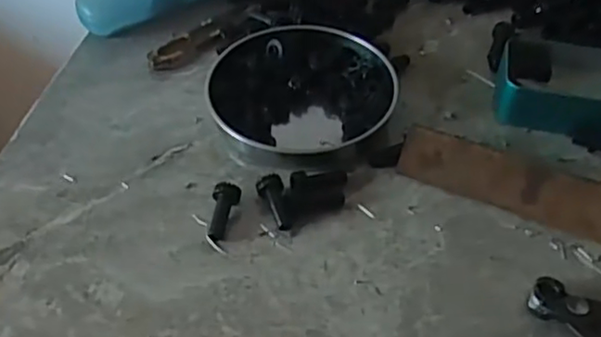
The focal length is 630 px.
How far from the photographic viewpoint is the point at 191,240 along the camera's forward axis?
405 mm

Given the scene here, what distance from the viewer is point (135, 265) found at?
391 millimetres

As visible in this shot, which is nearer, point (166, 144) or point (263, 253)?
point (263, 253)

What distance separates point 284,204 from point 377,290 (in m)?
0.086

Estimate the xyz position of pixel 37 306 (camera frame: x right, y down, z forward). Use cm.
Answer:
(-15.4, 8.1, 36.8)

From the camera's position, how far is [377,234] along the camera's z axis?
0.409 metres

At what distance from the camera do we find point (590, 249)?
0.405 meters

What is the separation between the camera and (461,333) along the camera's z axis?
1.186 ft

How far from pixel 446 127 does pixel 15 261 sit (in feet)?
1.041

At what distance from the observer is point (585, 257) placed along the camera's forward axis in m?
0.401

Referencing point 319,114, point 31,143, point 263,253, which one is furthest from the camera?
point 319,114

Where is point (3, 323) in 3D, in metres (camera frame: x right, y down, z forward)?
(-0.171, 0.089, 0.361)

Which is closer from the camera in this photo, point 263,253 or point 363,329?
point 363,329

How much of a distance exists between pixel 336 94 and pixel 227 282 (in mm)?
182

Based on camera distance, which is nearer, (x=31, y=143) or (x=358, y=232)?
(x=358, y=232)

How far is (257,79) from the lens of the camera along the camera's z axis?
1.611ft

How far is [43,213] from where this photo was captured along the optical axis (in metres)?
0.417

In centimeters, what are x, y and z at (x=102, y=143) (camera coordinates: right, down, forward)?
(-14.7, -1.9, 46.8)

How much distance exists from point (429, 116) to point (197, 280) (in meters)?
0.226

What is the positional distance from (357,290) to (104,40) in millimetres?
335

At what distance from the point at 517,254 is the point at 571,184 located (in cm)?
6.0

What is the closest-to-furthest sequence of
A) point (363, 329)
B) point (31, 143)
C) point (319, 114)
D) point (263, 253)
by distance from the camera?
point (363, 329) < point (263, 253) < point (31, 143) < point (319, 114)

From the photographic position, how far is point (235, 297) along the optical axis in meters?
0.376
